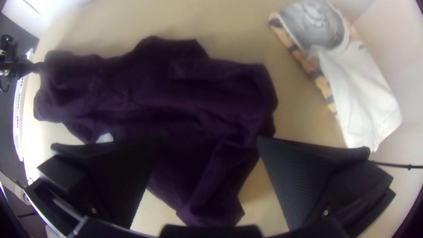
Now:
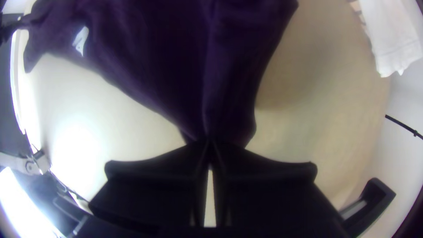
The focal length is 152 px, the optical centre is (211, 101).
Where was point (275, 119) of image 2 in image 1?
[251, 212]
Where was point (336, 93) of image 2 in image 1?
hidden
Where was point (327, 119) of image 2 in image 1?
hidden
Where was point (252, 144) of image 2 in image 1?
hidden
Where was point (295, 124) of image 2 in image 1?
[268, 213]
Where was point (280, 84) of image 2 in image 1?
[256, 190]
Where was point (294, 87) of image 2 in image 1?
[267, 191]
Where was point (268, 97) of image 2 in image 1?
[246, 199]
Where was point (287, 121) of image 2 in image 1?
[261, 212]
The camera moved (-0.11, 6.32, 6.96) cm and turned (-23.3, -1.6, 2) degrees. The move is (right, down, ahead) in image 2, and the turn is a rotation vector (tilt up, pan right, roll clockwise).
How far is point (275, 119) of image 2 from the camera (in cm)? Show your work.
Same point in image 1: (251, 212)
Lens distortion: too large to triangulate
Depth by eye ≈ 16.4 cm
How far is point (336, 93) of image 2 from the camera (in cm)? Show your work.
Same point in image 1: hidden, so can't triangulate
Depth by eye ≈ 15.0 cm
